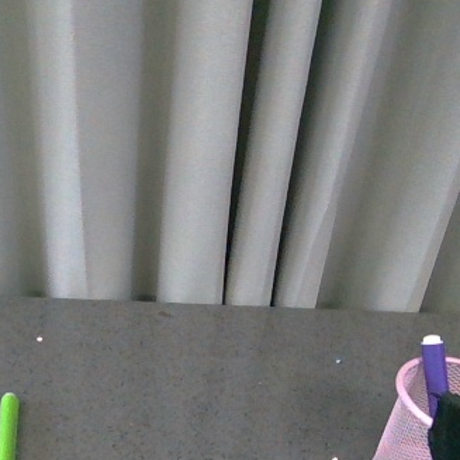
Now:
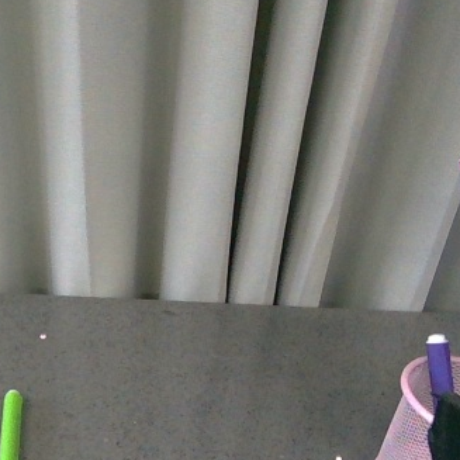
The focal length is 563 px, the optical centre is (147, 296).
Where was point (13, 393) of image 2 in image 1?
[9, 396]
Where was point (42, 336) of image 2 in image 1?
[39, 339]
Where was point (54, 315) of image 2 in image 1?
[50, 318]
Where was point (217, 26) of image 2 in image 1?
[211, 28]
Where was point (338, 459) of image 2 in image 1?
out of view
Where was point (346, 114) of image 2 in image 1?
[341, 115]
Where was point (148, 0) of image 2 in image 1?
[142, 3]
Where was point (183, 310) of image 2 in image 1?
[180, 311]
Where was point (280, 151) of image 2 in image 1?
[276, 152]
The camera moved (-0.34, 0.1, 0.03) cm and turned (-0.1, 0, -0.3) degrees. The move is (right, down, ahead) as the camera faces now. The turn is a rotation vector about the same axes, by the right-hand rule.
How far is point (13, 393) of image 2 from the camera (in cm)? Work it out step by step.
In image 1: (9, 396)
Lens distortion: small
With the camera's turn undone = (9, 396) rotated by (0.1, 0, 0.3) degrees = (9, 394)
Shift in x = 9 - 13 = -4 px, too small to triangulate
Estimated depth ~ 49.4 cm
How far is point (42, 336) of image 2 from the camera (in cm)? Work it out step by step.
In image 1: (39, 339)
Lens distortion: small
With the camera's turn undone = (39, 339) rotated by (0.1, 0, 0.3) degrees = (39, 337)
Shift in x = 39 - 42 = -3 px, too small to triangulate
Estimated depth ~ 59.4 cm
